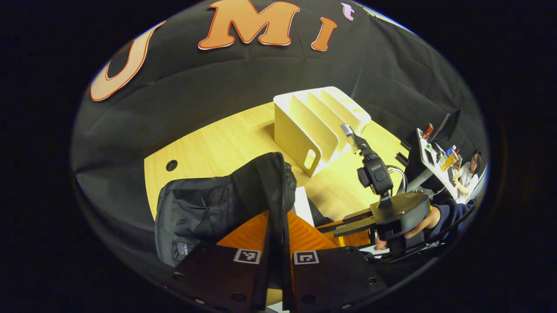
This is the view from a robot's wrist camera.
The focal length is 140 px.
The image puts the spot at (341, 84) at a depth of 68.8 cm.
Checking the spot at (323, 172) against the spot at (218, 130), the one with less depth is the spot at (323, 172).
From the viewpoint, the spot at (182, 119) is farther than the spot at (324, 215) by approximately 11.6 cm.
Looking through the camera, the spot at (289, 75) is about 60.6 cm away.
